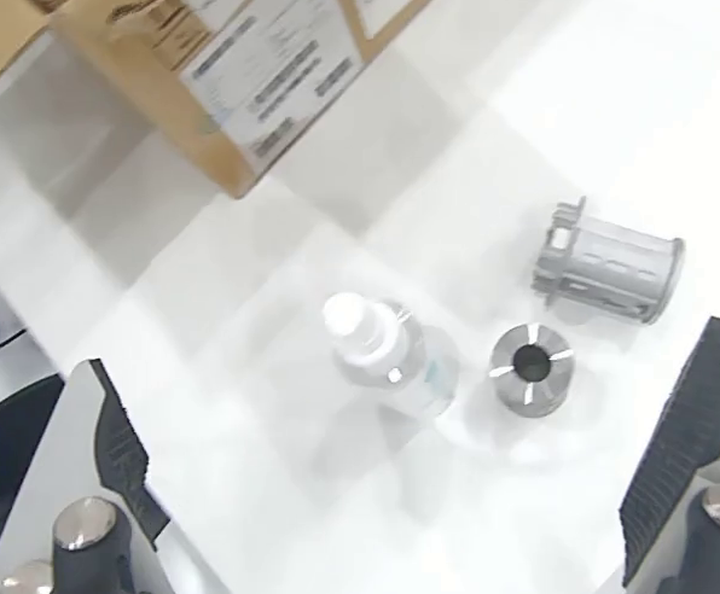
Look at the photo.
> The spot at (x=83, y=80) or the spot at (x=343, y=124), which one's closer?
the spot at (x=343, y=124)
> So how far away from us is the spot at (x=214, y=69) in this picture?
approx. 322 mm
> How far into the scene is the spot at (x=314, y=342), counting from the camera?
approx. 355 mm
> For my depth test, please say which of the spot at (x=630, y=324) and the spot at (x=669, y=551) is the farther object.
the spot at (x=630, y=324)
